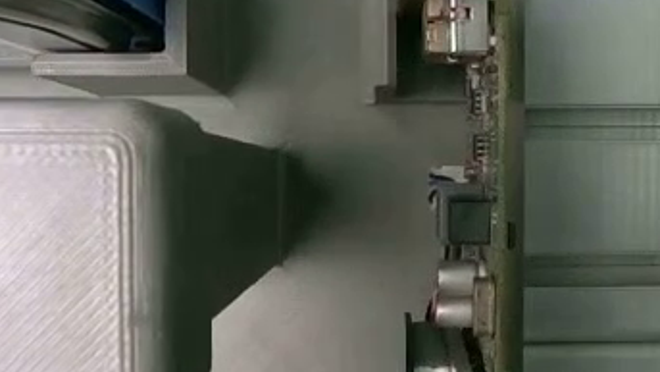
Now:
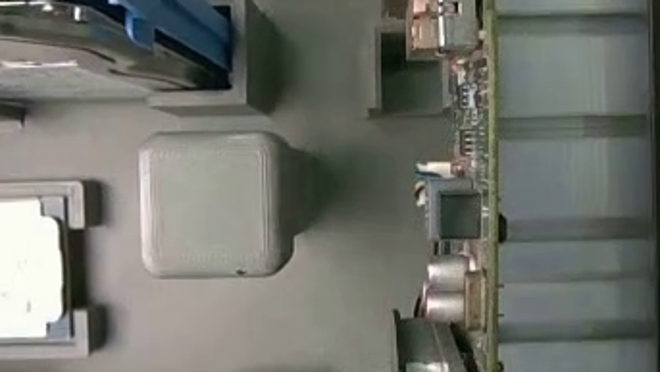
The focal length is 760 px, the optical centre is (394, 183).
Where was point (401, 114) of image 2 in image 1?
[419, 99]
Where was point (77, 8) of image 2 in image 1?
out of view
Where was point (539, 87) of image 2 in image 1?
[618, 66]
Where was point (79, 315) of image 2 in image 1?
out of view
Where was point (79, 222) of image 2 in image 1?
out of view
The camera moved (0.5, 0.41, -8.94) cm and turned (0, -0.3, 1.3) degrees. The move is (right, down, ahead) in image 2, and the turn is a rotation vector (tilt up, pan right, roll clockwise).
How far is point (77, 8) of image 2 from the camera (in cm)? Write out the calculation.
In image 1: out of view, so can't triangulate
Depth by eye ≈ 14.5 cm
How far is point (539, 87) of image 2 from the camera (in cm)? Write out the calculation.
In image 1: (618, 66)
Lens distortion: small
Corrected for the turn = (618, 66) rotated by (0, 0.3, -1.3) degrees = (620, 61)
Disparity in x = 620 - 539 = 81 px
Pixels from centre = 620 - 394 = 226 px
Depth = (focal length · move right - pixels from centre · move ahead) / disparity = (760 · 0.5 - 226 · (-8.94)) / 81 = (380 - (-2020.44)) / 81 = 2400.44 / 81 = 29.6 cm
